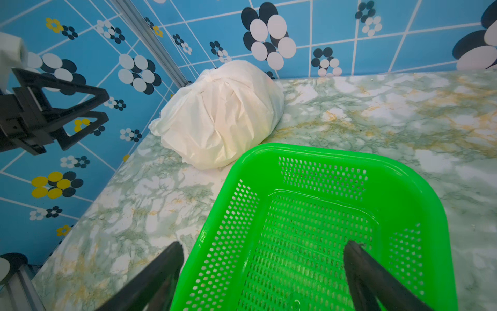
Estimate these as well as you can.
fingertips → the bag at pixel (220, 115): 29.8 cm
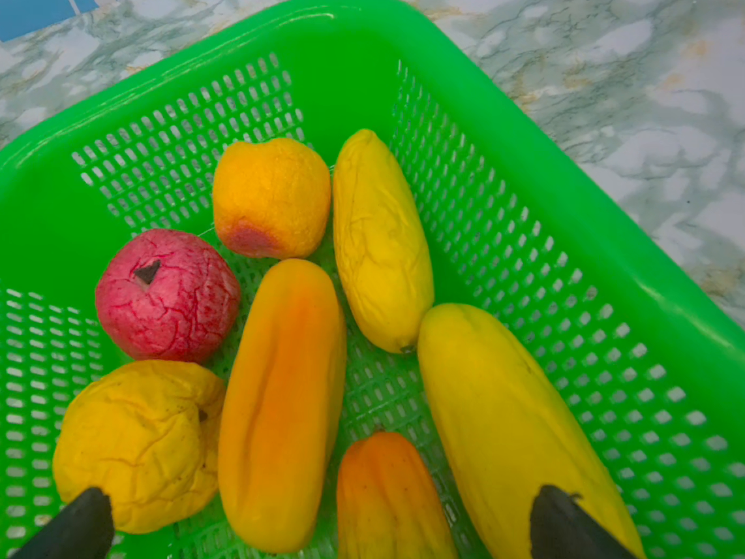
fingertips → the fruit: 9.3 cm
